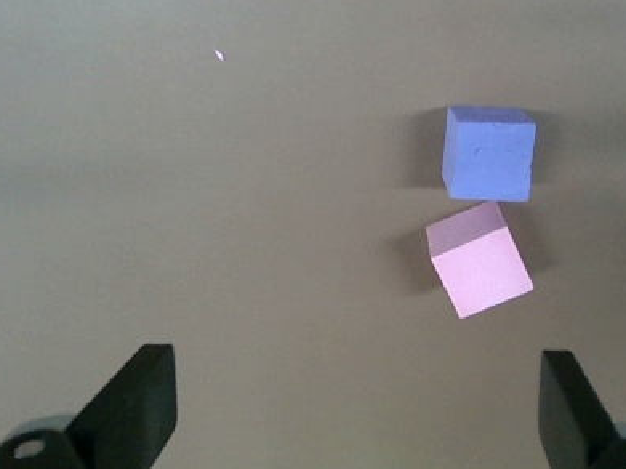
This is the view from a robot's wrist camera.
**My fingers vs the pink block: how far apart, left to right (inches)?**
right 2.9

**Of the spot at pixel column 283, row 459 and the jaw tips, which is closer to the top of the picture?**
the jaw tips

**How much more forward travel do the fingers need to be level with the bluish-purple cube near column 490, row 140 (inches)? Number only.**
11.5

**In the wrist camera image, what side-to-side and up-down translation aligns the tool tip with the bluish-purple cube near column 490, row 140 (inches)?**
right 3.1, up 1.6

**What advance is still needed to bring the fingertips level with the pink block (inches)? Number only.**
12.3

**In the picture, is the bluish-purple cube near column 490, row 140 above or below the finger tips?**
above

